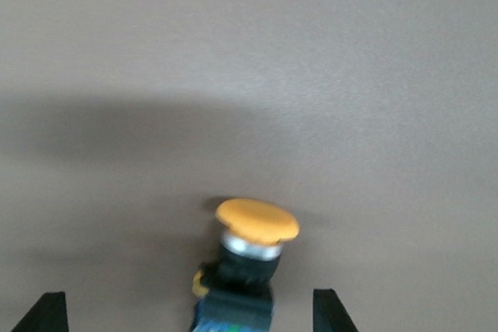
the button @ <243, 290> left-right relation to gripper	Right.
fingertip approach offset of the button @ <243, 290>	3.1 centimeters.
